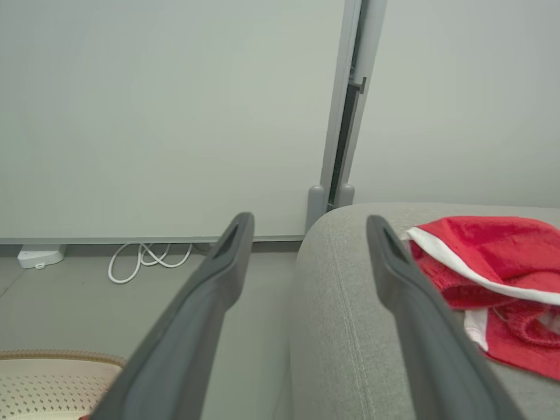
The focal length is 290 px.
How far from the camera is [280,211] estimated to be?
2.447 ft

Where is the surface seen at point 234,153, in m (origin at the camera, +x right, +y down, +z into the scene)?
(-0.101, -0.127, 0.648)

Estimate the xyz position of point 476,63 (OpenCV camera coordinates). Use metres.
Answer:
(0.421, -0.316, 0.557)

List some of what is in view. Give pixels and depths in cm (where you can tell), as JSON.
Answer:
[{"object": "basket", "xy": [28, 374], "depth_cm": 43.6}, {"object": "white cable", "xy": [144, 256]}, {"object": "clothing", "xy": [528, 303], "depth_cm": 21.0}, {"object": "wall", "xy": [116, 116], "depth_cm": 59.1}, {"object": "floor", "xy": [57, 310], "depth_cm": 66.4}, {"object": "seat", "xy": [343, 349], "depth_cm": 26.2}]

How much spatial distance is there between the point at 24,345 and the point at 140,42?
24.59 inches

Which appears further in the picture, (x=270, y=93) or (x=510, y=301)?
(x=270, y=93)

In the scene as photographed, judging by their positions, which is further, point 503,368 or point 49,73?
point 49,73

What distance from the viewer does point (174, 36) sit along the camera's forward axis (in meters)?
0.518

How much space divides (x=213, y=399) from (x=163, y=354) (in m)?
0.560

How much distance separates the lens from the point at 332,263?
13.91 inches

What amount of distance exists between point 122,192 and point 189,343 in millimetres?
709

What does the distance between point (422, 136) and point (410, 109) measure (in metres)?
0.077

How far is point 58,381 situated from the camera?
44.7 cm

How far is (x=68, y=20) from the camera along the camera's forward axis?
49.7 cm

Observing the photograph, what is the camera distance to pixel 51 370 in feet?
1.426

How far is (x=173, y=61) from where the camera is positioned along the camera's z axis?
541 mm

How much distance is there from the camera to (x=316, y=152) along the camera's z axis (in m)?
0.658

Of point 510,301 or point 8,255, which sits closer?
point 510,301
